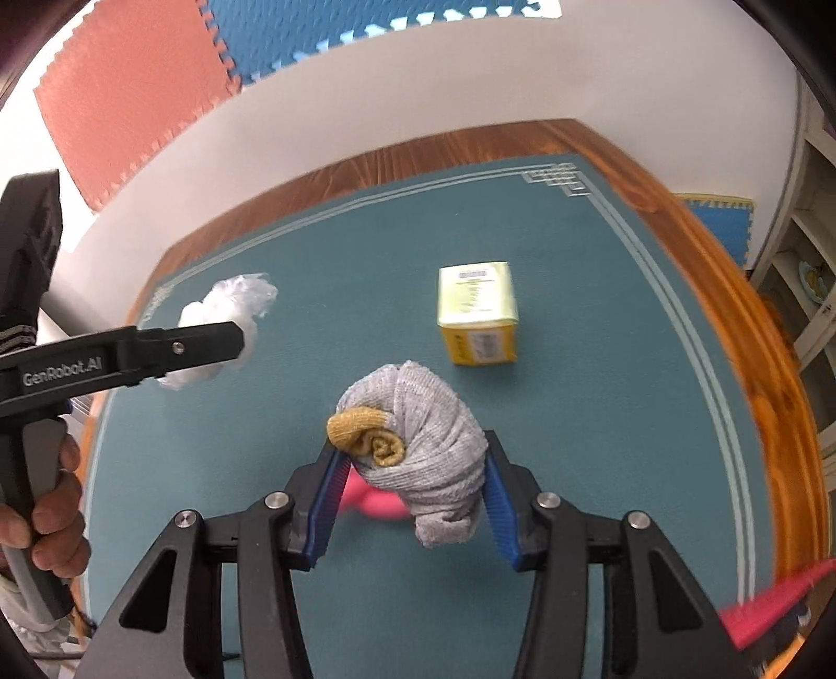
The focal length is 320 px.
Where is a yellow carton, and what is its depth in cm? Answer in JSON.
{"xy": [478, 314], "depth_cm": 18.2}
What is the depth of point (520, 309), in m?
0.23
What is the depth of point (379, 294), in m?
0.28
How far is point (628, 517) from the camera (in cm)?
6.2
